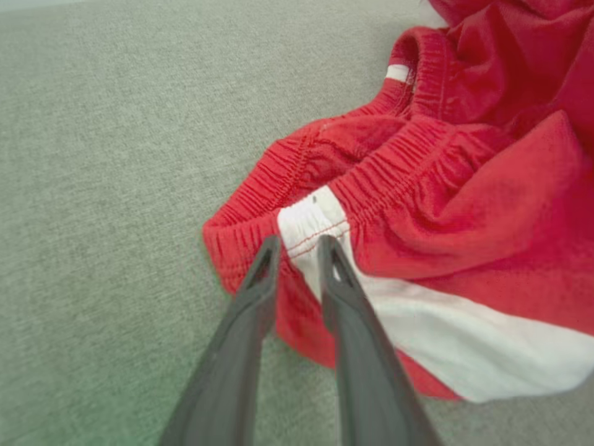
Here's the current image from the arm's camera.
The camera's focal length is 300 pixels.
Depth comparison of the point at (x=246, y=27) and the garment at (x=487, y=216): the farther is the point at (x=246, y=27).
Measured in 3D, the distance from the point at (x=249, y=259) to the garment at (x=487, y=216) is 7.6 centimetres.
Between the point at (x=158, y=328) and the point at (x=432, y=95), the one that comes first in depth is the point at (x=158, y=328).
